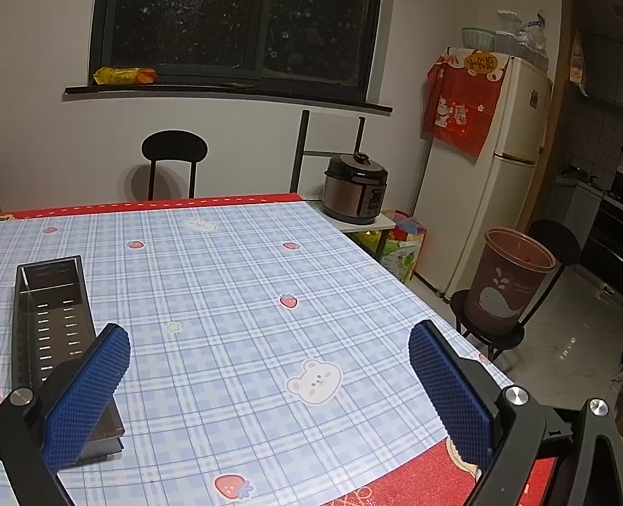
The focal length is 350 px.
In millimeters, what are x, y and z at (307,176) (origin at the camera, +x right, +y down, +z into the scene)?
(-15, -381, 1692)

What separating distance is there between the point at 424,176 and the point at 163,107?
145.2cm

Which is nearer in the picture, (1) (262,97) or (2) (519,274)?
(2) (519,274)

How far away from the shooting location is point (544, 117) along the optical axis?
4.769ft

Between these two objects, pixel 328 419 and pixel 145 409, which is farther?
pixel 328 419

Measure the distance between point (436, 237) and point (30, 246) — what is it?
6.137 ft

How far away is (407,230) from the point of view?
1.888 metres

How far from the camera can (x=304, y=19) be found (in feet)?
4.582

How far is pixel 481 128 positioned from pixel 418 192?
0.720 metres

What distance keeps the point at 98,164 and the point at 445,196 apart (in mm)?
1713

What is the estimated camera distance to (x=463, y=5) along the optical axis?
1.606 m

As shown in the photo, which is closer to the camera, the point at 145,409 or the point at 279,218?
the point at 145,409

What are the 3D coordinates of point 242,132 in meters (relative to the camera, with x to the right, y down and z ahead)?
(-0.294, -0.525, 1.412)

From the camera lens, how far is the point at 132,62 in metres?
1.106

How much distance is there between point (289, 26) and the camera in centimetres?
138.1

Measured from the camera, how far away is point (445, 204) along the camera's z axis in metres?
1.793

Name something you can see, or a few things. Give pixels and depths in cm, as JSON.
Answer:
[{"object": "fridge", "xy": [486, 173], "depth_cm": 152.1}, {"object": "tray", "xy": [53, 329], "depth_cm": 31.8}, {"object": "brown bin", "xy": [511, 279], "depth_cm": 86.5}]

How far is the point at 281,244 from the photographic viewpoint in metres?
0.611
